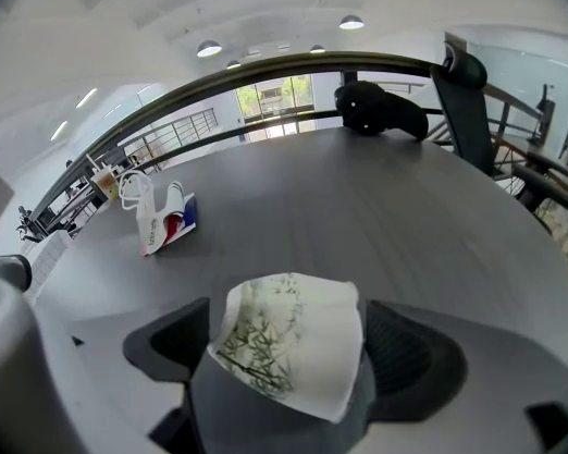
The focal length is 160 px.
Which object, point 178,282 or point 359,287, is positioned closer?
point 359,287

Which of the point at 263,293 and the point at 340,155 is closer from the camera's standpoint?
the point at 263,293

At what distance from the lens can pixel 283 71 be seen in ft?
1.46

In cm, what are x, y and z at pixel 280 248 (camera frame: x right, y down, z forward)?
(-0.4, 2.4, 18.0)

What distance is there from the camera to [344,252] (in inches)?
6.33

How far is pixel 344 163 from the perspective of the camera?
0.29m

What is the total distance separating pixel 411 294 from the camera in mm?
115

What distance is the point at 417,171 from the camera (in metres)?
0.24

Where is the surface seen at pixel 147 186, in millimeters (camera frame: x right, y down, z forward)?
(-231, -66, 227)

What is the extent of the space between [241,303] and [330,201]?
17.8 cm

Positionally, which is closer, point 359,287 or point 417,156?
point 359,287

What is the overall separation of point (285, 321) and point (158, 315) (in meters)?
0.16

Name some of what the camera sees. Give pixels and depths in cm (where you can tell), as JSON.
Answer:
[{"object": "bag", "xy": [158, 220], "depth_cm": 20.7}, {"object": "dark grey table", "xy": [393, 210], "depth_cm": 18.6}, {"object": "crumpled white paper cup", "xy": [291, 341]}]

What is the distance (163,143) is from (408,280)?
498.8 cm

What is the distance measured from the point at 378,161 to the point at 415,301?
0.27 m

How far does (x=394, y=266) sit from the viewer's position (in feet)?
0.45

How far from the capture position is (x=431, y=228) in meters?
0.15

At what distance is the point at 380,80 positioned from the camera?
3.31m
